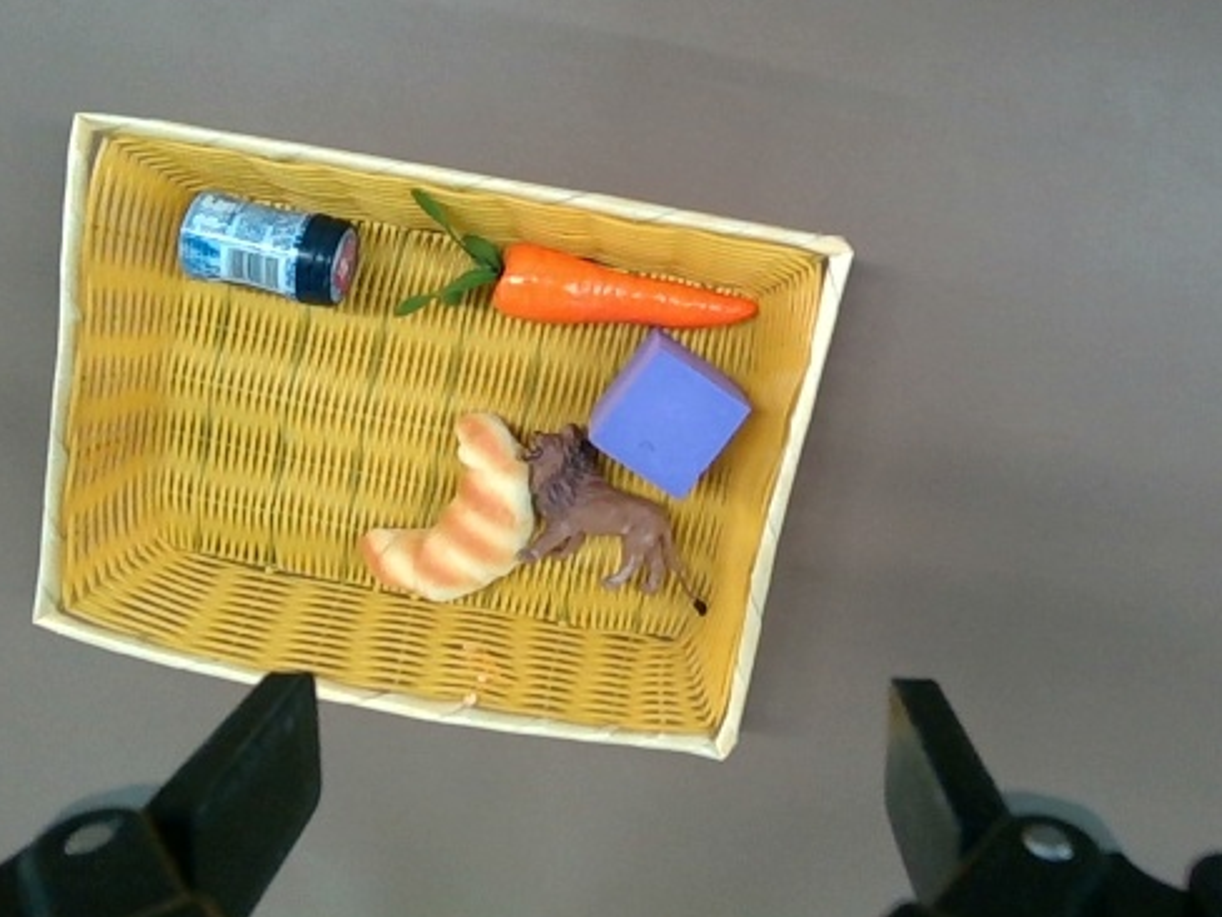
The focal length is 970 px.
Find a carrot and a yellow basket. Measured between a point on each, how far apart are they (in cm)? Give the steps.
Carrot: at (624, 291), depth ≈ 53.0 cm
Yellow basket: at (123, 497), depth ≈ 55.0 cm
Gap across the image ≈ 31.0 cm
Depth gap = 55.0 − 53.0 = 2.0 cm
Distance = √(gap across the image² + depth gap²) = √(31.0² + 2.0²) = 31.1 cm
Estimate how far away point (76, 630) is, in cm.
51.8
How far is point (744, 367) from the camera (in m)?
0.554
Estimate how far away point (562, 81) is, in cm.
53.9
